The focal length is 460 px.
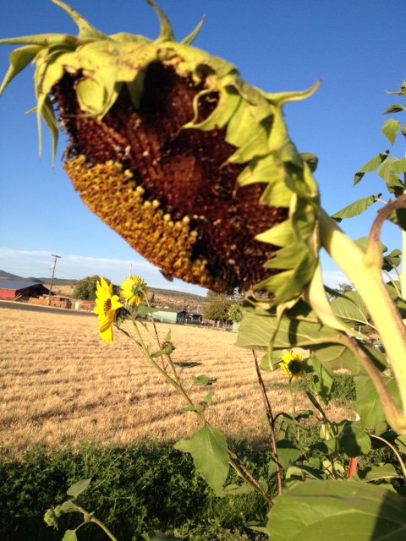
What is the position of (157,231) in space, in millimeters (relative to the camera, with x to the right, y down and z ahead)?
(-91, -79, 915)

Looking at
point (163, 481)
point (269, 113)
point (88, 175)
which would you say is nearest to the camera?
point (269, 113)

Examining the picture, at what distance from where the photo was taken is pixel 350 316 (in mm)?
2410

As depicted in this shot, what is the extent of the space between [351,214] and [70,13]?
8.13 feet

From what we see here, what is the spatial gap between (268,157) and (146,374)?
1973cm

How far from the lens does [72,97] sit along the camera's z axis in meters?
0.88

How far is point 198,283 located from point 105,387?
51.5 feet

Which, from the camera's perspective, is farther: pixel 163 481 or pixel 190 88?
pixel 163 481

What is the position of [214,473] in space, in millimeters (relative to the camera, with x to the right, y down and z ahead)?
(64, 1133, 2537)

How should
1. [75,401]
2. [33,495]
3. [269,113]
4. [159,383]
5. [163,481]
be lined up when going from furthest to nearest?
1. [159,383]
2. [75,401]
3. [163,481]
4. [33,495]
5. [269,113]

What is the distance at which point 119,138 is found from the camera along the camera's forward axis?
0.87m

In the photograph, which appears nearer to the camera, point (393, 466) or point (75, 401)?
point (393, 466)

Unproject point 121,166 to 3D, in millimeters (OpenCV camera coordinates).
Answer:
(-158, -202, 879)

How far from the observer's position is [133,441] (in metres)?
9.68

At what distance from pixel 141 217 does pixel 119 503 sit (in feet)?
20.9

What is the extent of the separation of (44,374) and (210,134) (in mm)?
17793

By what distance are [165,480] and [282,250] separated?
7222mm

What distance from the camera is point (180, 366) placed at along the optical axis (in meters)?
3.37

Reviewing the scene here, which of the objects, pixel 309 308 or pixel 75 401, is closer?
pixel 309 308

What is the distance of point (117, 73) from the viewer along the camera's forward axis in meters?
0.79

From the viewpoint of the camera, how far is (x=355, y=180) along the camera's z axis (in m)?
3.43

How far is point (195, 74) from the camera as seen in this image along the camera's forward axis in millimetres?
795

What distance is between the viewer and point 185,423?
11.9m
